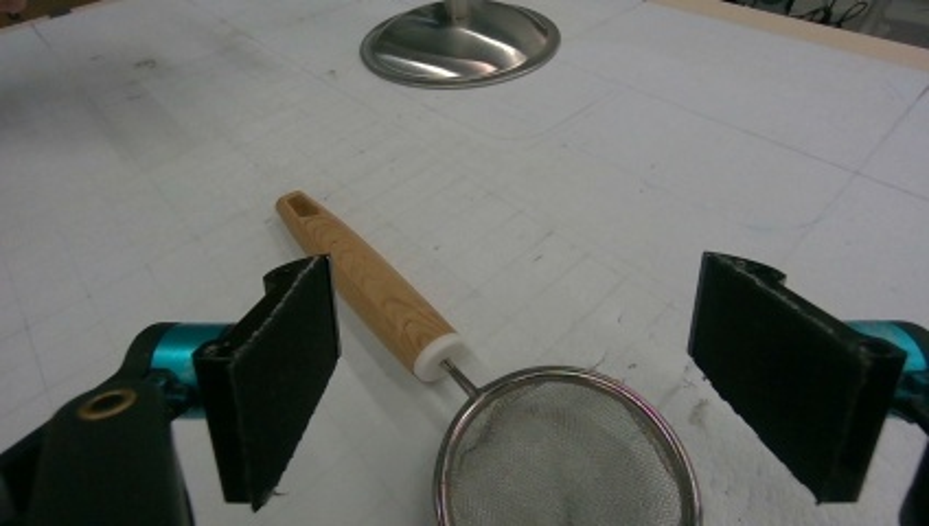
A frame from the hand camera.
To crop away whatever lies beyond the sieve, on the side opposite the handle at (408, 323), which edge of the image would you trim, left or right?
A. left B. right
B.
If I'm facing the camera, should I look to my left or right of the handle to find the sieve?
A. right B. left
B.
With y pointing up, when moving the mouse from the sieve to the handle, is the vertical offset positive or negative?
A. positive B. negative
A.
